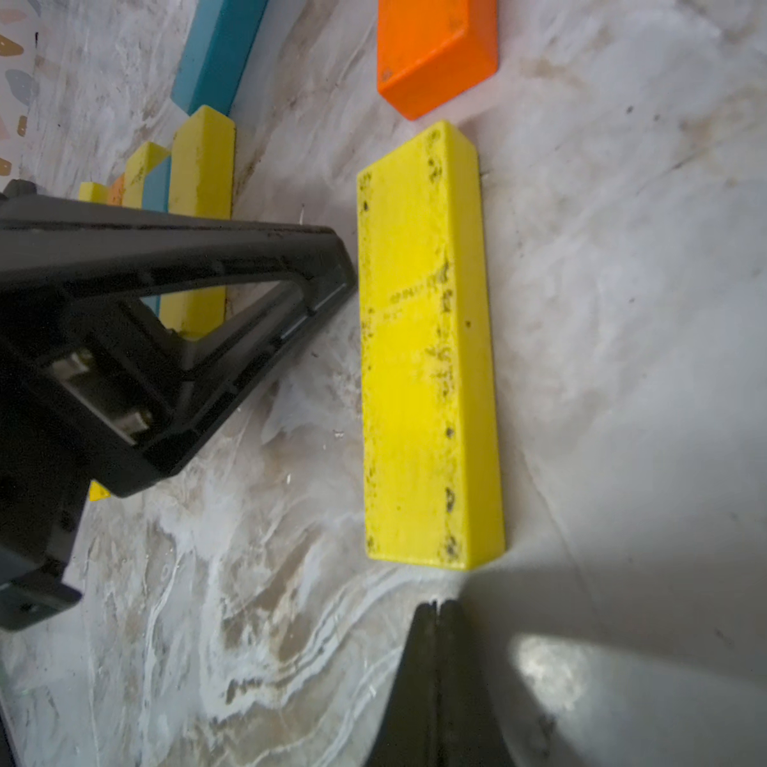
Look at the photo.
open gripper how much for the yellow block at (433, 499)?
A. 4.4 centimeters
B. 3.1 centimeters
B

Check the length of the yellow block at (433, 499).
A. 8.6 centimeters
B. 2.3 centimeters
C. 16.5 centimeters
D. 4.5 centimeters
A

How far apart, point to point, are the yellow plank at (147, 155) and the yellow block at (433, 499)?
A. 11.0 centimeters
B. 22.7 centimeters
B

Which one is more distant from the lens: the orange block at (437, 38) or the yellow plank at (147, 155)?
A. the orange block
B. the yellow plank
B

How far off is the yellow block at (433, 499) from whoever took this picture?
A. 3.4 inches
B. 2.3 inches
A

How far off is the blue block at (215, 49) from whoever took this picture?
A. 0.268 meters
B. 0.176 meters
B

